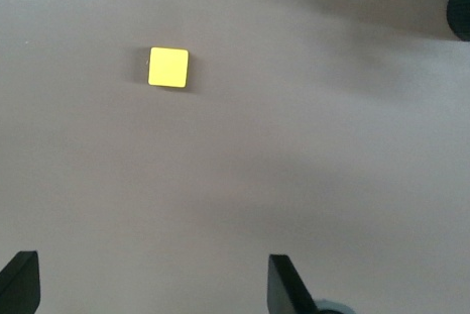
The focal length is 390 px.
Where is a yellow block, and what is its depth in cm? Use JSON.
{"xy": [167, 62], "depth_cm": 52.2}
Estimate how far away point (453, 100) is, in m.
0.59
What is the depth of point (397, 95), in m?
0.59
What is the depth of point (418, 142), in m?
0.60
